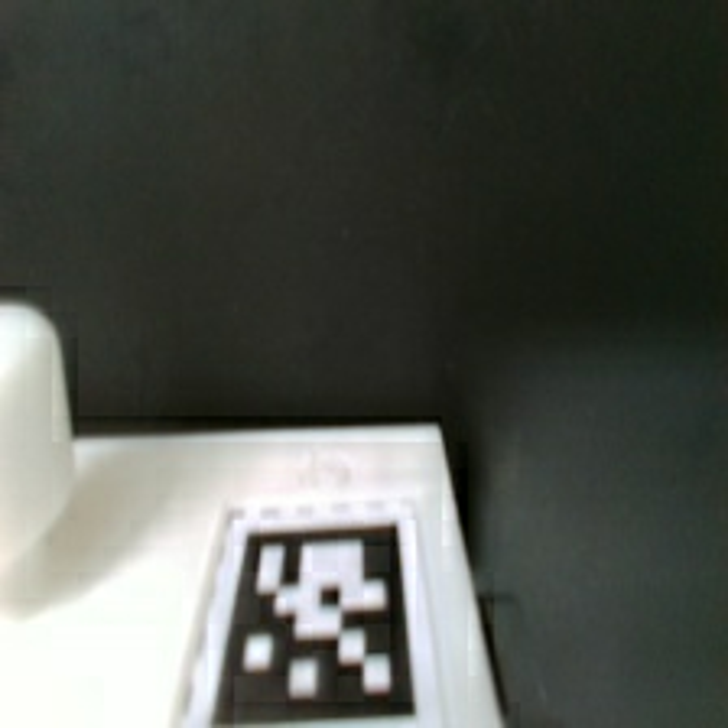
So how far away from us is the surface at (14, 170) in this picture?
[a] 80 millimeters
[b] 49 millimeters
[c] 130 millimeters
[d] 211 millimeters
[a] 80 millimeters
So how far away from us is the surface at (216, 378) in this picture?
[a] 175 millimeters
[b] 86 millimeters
[b] 86 millimeters
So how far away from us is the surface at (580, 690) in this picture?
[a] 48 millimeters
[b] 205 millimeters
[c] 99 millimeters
[c] 99 millimeters
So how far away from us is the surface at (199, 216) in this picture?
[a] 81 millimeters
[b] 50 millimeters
[a] 81 millimeters
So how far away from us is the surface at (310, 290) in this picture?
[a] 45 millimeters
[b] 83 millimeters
[b] 83 millimeters
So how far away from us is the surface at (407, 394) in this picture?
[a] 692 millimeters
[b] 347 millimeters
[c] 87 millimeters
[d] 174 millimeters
[c] 87 millimeters
